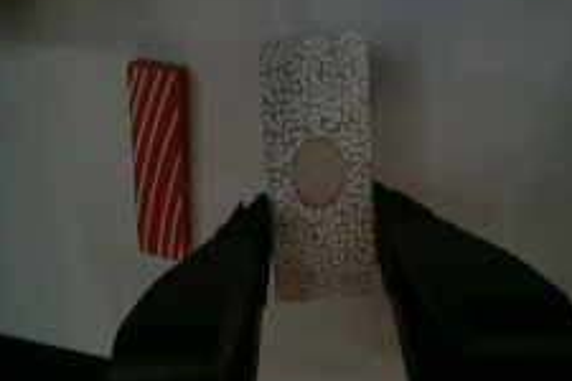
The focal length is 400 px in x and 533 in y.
To push the red striped bar toward the rice packet @ [313, 163], which side of the red striped bar does my hand go on, right or left, from the camera's view? -> left
Want the red striped bar closer to the image centre? Push it from which side, right or left? -> left
In a depth map from this camera where larger values mean farther, would the red striped bar have a larger value than the rice packet @ [313, 163]? -> yes
